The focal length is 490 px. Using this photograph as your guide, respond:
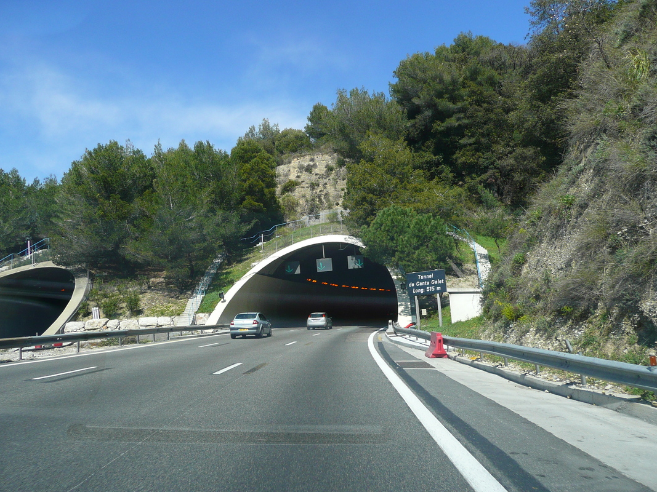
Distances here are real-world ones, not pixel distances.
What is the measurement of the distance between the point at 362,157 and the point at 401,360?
139ft

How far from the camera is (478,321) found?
69.9ft

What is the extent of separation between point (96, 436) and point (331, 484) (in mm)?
2953

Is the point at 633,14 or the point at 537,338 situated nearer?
the point at 537,338

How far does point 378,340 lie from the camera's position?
77.5 feet

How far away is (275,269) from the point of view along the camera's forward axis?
47.6 meters

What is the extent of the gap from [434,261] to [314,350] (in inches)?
682

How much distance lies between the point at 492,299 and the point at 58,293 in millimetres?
49747

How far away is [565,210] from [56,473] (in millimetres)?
15509

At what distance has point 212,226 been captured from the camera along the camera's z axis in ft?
152

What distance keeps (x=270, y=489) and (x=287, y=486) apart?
150 mm

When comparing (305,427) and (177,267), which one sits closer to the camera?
(305,427)

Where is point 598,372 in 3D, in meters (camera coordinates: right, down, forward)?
(3.48, 1.63, 6.30)

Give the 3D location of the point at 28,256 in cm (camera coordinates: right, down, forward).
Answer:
(-2870, 97, 4624)

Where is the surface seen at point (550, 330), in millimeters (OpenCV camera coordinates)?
(5573, 2128, 12251)

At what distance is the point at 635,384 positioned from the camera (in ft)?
18.3

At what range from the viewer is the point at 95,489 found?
3714 millimetres

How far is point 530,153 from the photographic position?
3640 cm

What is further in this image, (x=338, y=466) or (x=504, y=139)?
(x=504, y=139)

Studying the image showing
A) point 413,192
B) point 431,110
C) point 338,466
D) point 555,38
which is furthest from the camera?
point 431,110

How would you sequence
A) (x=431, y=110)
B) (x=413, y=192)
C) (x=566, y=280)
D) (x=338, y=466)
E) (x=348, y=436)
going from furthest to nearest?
(x=431, y=110) → (x=413, y=192) → (x=566, y=280) → (x=348, y=436) → (x=338, y=466)

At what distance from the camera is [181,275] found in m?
45.0

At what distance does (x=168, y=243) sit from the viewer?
1716 inches
